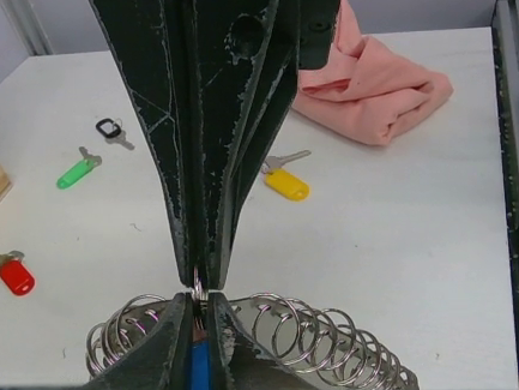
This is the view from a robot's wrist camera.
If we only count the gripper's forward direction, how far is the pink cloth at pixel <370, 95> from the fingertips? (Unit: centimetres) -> 30.7 centimetres forward.
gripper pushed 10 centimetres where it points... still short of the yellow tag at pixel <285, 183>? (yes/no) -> yes
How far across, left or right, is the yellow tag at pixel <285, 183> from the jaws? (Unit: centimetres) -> It comes to 7.7 centimetres right.
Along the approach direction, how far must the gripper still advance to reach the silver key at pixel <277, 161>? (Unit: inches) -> 10.7 inches.
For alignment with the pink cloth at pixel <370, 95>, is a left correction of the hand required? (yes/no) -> no
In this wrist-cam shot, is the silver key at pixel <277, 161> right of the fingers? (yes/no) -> yes
